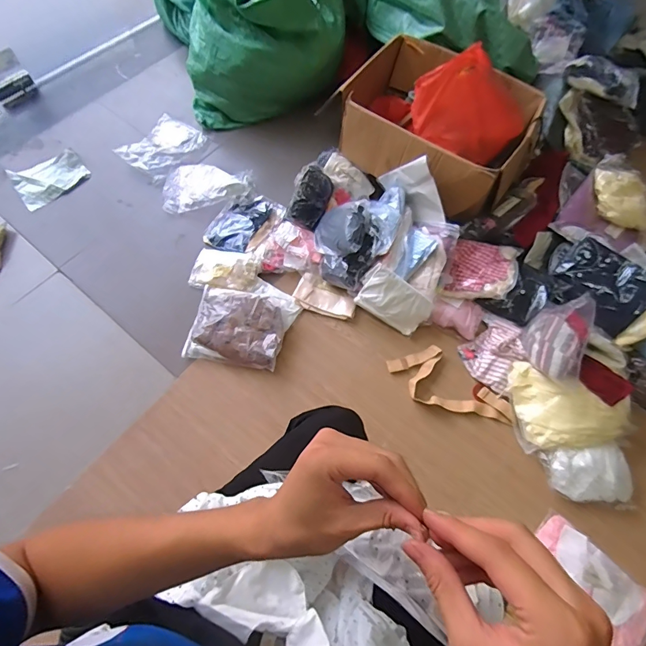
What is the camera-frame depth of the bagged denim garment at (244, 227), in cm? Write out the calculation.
Opposite edges: (266, 198), (217, 250)
Real span across the view ≈ 25.5 cm
Apparent span = √((266 - 217)² + (250 - 198)²) = 71 px
Focal length ≈ 400 px
Depth = focal length × real span / apparent span = 400 × 25.5 / 71 = 143.7 cm
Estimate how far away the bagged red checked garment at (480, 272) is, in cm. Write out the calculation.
Opposite edges: (448, 269), (518, 269)
Real span across the view ≈ 22.5 cm
Apparent span = 518 - 448 = 70 px
Depth = focal length × real span / apparent span = 400 × 22.5 / 70 = 128.6 cm
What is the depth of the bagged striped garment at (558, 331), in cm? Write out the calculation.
Opposite edges: (559, 305), (559, 380)
Real span across the view ≈ 20.5 cm
Apparent span = 380 - 305 = 75 px
Depth = focal length × real span / apparent span = 400 × 20.5 / 75 = 109.3 cm
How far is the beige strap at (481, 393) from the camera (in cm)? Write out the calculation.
Opposite edges: (386, 362), (512, 423)
Real span across the view ≈ 41.6 cm
Apparent span = √((512 - 386)² + (423 - 362)²) = 140 px
Depth = focal length × real span / apparent span = 400 × 41.6 / 140 = 118.9 cm
